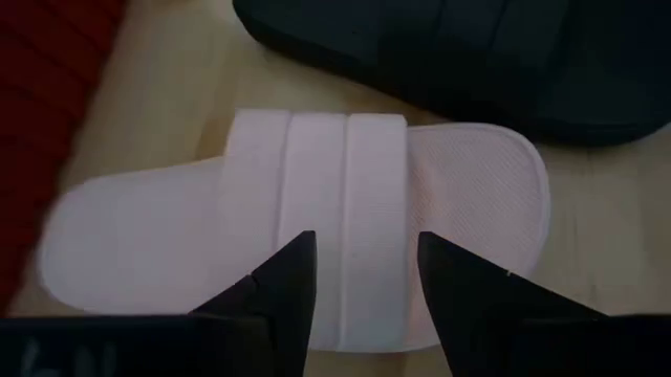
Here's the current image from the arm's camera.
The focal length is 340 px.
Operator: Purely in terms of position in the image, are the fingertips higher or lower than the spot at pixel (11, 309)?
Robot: Higher.
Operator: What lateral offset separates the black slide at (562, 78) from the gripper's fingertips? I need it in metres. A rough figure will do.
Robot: 0.09 metres right.
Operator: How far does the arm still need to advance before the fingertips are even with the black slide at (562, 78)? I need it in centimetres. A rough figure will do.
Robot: 6 centimetres.
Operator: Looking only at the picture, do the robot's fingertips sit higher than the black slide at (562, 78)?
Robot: No.
